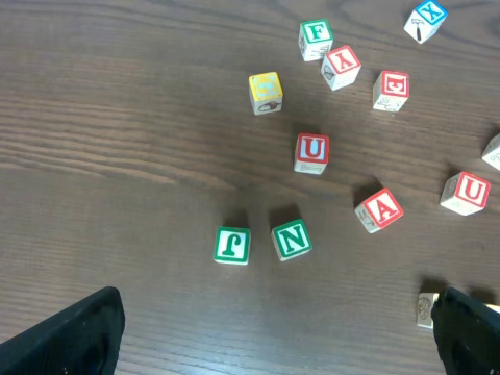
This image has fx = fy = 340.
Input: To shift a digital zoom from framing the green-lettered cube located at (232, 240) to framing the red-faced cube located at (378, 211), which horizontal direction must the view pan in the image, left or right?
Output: right
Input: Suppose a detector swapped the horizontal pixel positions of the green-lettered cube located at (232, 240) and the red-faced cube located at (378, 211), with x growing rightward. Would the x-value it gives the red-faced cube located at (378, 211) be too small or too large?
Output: too small
